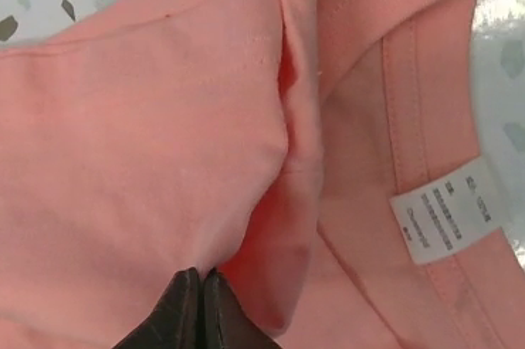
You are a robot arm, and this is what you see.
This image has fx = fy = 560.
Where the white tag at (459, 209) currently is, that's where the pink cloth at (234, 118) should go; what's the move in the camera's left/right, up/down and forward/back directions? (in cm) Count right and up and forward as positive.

(7.5, -3.0, 0.2)

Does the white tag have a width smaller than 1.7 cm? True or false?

False

